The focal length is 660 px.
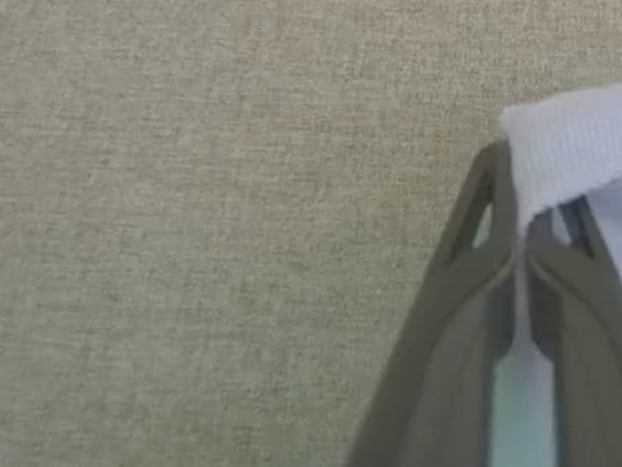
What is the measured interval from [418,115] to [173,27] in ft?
0.23

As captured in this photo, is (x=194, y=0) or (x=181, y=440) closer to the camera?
(x=181, y=440)

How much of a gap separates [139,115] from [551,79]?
0.332 feet

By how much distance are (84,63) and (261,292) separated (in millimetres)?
78

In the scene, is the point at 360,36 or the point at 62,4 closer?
the point at 360,36

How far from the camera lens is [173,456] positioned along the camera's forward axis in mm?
153

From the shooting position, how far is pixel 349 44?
0.16m

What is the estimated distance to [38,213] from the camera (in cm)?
17.4

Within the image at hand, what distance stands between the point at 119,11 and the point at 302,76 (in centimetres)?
5.5

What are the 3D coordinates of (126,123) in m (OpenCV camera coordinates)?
(-0.044, -0.028, 0.173)

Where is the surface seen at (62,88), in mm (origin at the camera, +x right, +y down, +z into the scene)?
(-61, -37, 181)

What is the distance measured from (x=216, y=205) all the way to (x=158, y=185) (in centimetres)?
1.5

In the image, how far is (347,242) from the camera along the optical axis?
0.15 meters

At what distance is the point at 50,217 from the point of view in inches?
6.83

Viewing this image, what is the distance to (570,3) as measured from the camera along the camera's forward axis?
14.9 centimetres

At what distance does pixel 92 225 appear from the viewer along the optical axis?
169mm

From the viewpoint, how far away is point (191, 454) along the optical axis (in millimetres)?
152

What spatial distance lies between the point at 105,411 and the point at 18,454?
0.065 ft

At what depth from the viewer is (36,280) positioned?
171 millimetres

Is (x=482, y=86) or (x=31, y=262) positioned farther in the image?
(x=31, y=262)

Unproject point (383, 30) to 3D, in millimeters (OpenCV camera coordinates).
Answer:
(17, -51, 160)
